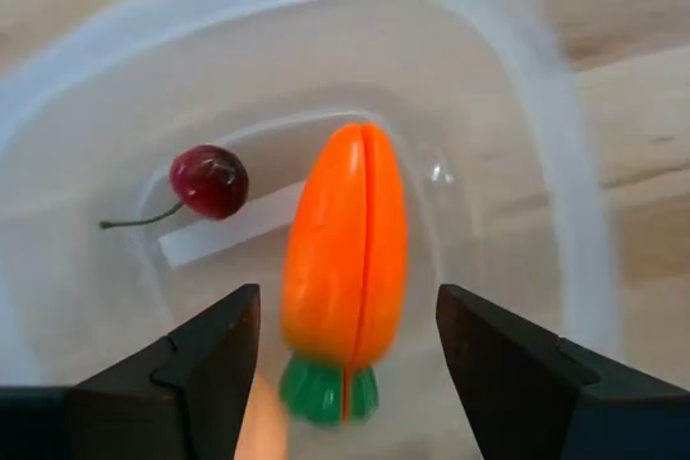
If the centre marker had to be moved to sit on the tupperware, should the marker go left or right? Left
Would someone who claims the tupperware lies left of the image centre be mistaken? No
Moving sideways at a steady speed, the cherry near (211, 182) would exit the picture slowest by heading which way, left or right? Right
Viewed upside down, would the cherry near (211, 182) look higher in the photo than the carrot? No
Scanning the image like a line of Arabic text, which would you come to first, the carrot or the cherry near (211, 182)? The carrot
